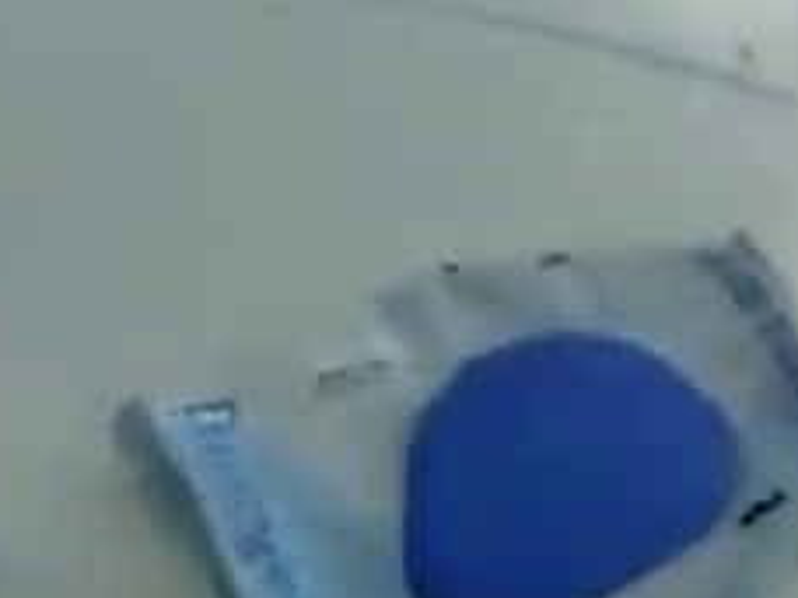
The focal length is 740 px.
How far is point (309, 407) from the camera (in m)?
0.185
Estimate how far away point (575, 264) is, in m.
0.228
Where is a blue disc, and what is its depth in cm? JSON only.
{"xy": [575, 463], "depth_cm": 19.3}
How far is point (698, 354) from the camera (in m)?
0.223
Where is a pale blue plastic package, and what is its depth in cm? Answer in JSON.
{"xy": [281, 445], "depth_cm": 17.2}
